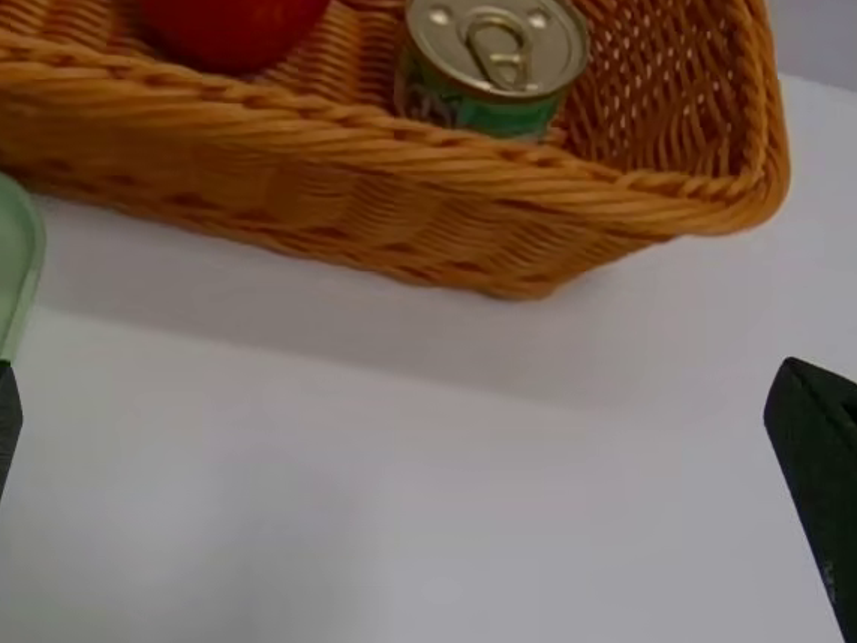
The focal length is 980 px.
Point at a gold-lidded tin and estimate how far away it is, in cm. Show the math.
Position in the image: (495, 54)
Edges: (405, 31), (583, 67)
Size in the image = √((583 - 405)² + (67 - 31)²) = 182 px
Real size ≈ 6.3 cm
Depth = focal length × real size / size in the image = 980 × 6.3 / 182 = 33.9 cm
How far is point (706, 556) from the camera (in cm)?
31.1
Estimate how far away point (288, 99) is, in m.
0.25
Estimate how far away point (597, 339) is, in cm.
34.8
